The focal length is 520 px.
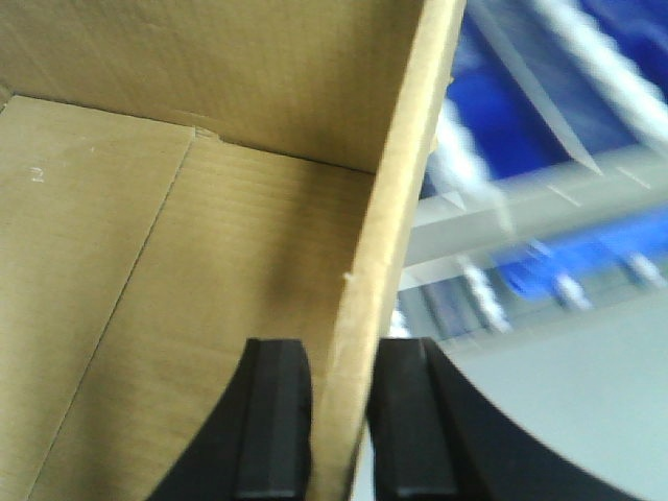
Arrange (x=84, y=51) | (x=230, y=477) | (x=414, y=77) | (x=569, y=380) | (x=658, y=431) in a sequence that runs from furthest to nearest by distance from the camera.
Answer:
(x=569, y=380)
(x=658, y=431)
(x=84, y=51)
(x=414, y=77)
(x=230, y=477)

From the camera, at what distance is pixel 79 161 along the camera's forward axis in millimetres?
351

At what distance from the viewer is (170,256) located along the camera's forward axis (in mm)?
318

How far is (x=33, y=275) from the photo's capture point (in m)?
0.321

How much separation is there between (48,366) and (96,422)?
0.046m

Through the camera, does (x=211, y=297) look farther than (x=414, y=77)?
Yes

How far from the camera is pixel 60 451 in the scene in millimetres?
276

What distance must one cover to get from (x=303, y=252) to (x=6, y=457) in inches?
7.47

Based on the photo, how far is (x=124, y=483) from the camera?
0.870 ft

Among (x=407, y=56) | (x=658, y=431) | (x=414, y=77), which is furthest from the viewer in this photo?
(x=658, y=431)

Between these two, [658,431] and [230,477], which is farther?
[658,431]

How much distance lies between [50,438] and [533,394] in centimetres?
102.1

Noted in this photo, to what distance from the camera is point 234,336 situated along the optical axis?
291mm

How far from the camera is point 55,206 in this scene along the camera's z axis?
1.120 feet

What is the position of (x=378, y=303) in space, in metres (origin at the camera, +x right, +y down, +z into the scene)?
(0.009, 0.014, 0.102)

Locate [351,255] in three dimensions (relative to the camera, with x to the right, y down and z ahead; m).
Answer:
(0.012, 0.013, 0.316)

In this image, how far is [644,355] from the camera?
43.95 inches

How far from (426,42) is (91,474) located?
266 mm

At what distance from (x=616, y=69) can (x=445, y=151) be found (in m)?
0.163

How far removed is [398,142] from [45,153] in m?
0.320

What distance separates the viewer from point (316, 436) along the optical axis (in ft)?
0.304

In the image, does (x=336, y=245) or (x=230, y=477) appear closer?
(x=230, y=477)

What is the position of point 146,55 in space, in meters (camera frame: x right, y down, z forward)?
(-0.103, -0.099, 0.288)
